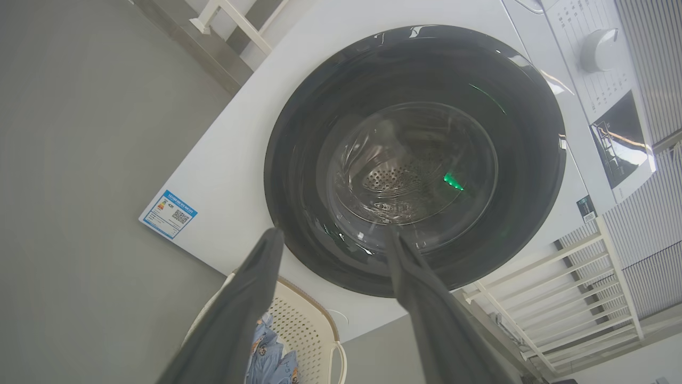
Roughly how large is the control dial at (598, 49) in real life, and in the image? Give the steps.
True size ≈ 5.5 cm
Edges: (598, 29), (600, 71)
Size in pixels = √((600 − 598)² + (71 − 29)²) = 42 px
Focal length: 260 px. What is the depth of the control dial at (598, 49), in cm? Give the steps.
Distance = focal length × true size ÷ size in pixels = 260 × 5.5 ÷ 42 = 34.0 cm
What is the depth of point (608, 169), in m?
0.44
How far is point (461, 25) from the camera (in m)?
0.33
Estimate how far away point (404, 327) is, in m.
1.13
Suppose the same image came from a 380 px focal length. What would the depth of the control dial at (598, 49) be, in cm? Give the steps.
Distance = focal length × true size ÷ size in pixels = 380 × 5.5 ÷ 42 = 49.8 cm
